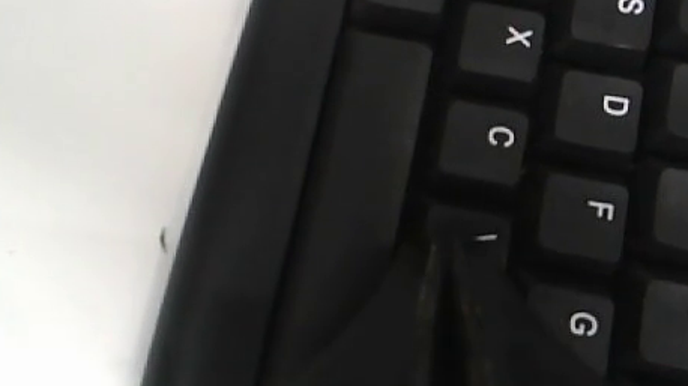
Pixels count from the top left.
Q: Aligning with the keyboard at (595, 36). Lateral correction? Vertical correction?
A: right by 2.8 cm / up by 4.1 cm
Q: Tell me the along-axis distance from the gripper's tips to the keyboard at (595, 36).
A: ~3.2 cm
